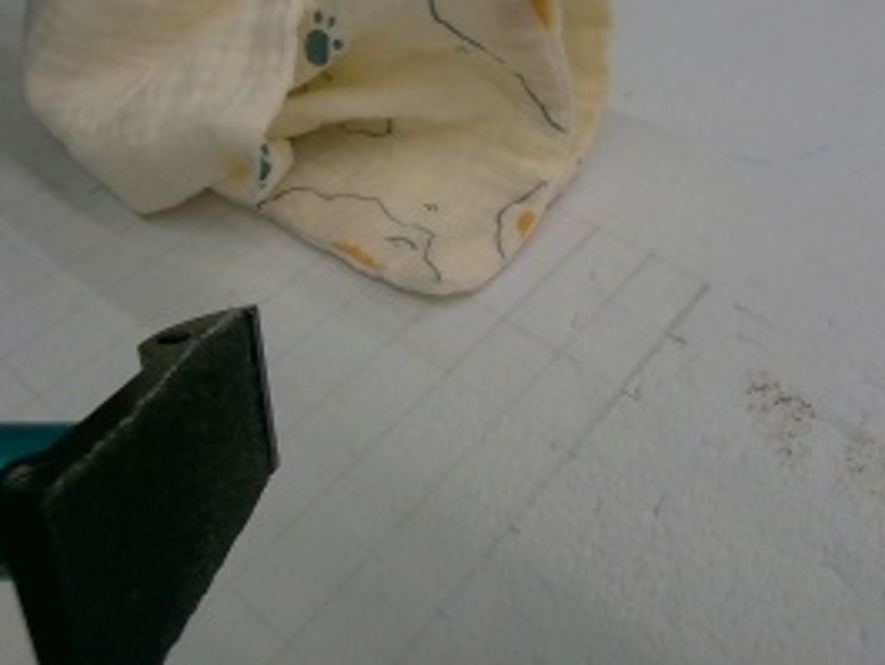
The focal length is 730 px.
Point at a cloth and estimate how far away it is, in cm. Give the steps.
Pixel: (348, 71)
Edge pixels: (31, 101), (602, 101)
Span in the image = 602 - 31 = 571 px
Actual span ≈ 18.7 cm
Distance = focal length · actual span / span in the image = 730 · 18.7 / 571 = 23.9 cm
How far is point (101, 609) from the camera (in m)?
0.061
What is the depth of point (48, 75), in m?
0.230
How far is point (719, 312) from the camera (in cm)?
21.0
